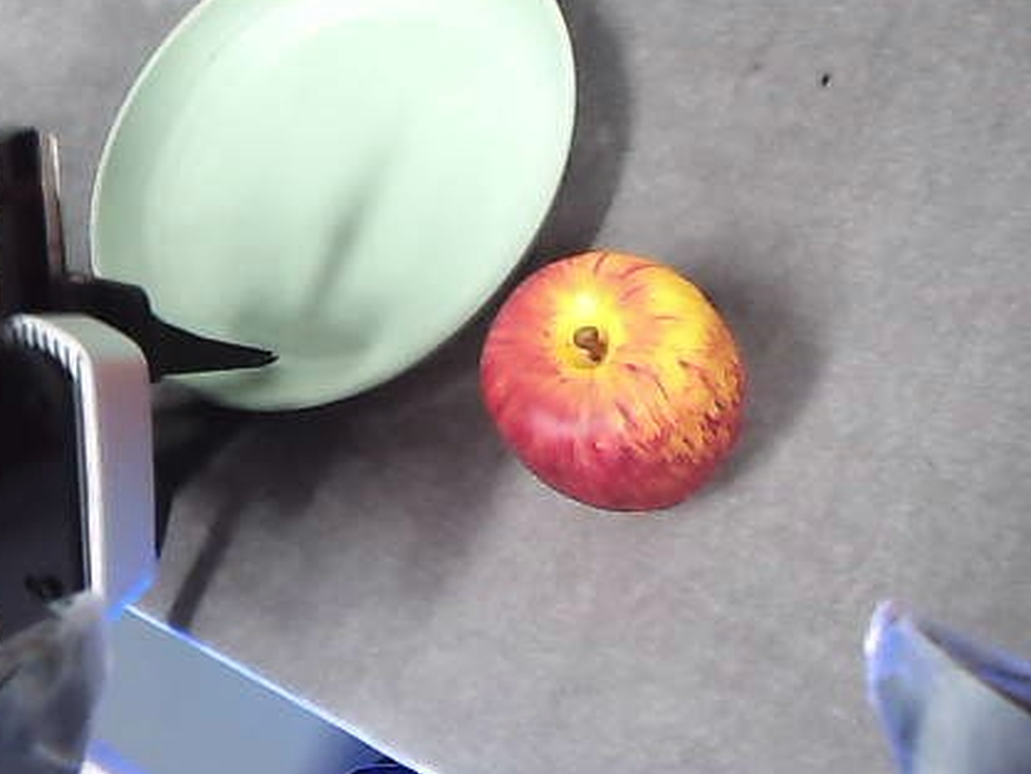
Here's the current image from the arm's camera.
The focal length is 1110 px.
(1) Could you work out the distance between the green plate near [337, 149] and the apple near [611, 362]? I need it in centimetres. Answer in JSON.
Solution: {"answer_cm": 19.4}
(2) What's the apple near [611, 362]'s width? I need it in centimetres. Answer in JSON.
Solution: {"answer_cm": 7.6}
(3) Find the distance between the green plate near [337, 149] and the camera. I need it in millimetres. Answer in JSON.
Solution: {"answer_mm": 439}
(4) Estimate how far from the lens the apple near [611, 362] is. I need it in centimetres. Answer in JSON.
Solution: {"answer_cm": 29.6}
